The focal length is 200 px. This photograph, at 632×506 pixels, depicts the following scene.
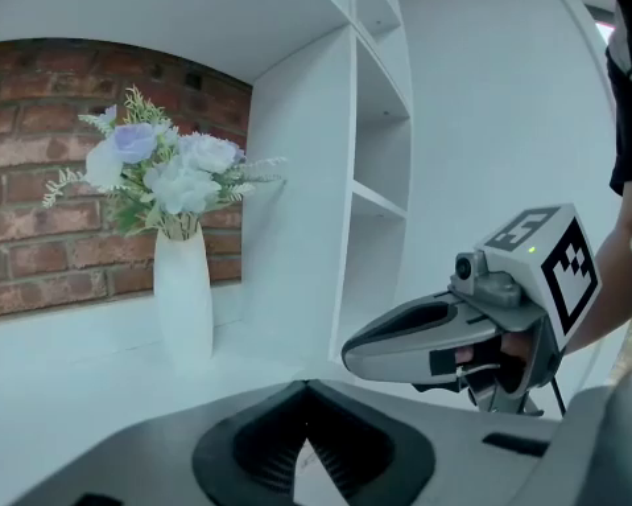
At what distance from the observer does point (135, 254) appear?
28.9 cm

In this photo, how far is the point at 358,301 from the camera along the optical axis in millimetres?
511

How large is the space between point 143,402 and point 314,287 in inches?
10.28

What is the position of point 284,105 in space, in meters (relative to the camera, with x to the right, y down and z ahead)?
(-0.047, -0.244, 0.295)

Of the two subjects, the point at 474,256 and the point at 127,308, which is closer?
the point at 474,256

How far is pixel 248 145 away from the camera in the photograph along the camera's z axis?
1.180 feet

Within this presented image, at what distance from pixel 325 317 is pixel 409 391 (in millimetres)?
160

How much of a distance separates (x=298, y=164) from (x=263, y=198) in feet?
0.300

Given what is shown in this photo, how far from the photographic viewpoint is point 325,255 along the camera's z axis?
254 mm

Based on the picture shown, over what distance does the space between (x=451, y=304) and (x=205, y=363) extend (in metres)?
0.307

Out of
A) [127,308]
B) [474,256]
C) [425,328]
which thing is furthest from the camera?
[127,308]

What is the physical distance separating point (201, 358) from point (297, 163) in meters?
0.311

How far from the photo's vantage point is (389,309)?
0.464 meters

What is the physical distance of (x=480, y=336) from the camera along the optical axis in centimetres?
8.7

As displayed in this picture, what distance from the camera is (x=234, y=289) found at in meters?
0.375

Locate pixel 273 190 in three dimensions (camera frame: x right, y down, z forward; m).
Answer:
(-0.066, -0.101, 0.315)

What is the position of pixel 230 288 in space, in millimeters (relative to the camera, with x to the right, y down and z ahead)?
(-170, 68, 368)

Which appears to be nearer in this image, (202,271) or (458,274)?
(458,274)

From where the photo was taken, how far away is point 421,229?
0.457 metres

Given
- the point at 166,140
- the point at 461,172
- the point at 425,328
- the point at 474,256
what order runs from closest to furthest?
the point at 425,328 → the point at 474,256 → the point at 166,140 → the point at 461,172

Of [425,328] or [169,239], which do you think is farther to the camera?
[169,239]

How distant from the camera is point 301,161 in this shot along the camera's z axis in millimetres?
276

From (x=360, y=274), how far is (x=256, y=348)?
0.319 meters
